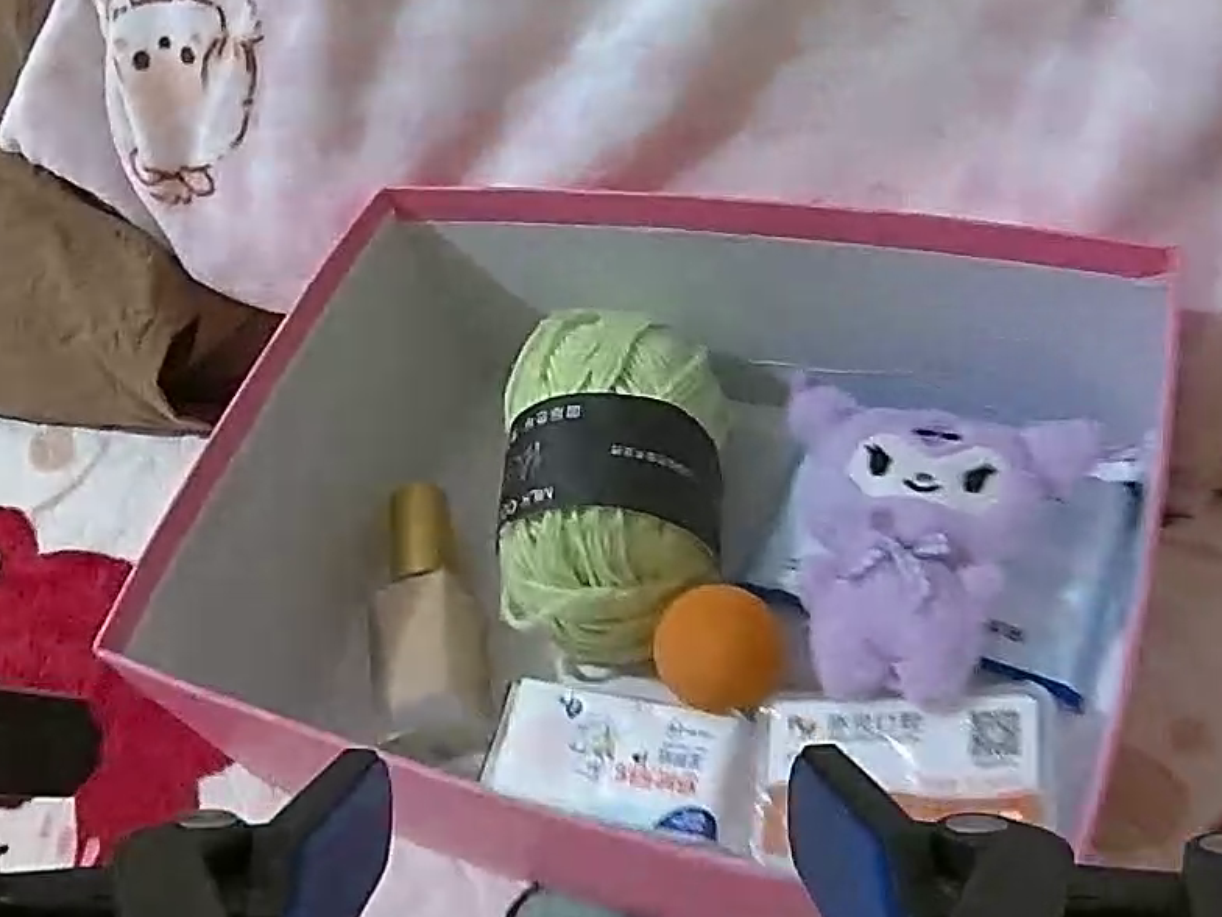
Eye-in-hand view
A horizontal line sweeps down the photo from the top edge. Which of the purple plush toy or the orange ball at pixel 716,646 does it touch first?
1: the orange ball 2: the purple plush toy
2

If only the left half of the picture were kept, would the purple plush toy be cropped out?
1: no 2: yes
2

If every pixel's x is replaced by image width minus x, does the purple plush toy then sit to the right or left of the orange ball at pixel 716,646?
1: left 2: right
1

